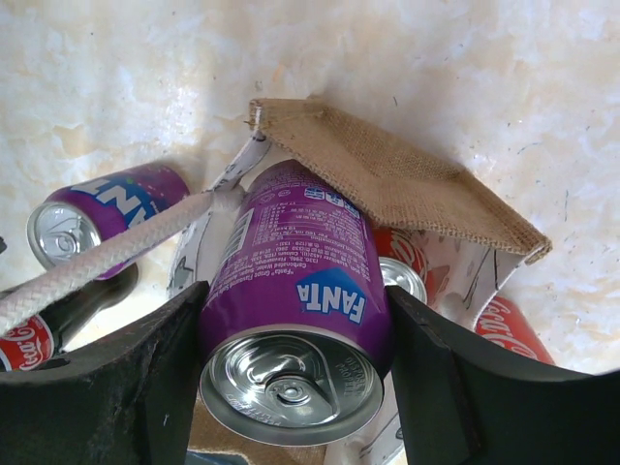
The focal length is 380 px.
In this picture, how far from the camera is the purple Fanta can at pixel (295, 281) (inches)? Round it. 4
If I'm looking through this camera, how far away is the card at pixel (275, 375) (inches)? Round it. not visible
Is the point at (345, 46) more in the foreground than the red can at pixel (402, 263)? no
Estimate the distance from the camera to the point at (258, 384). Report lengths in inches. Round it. 4
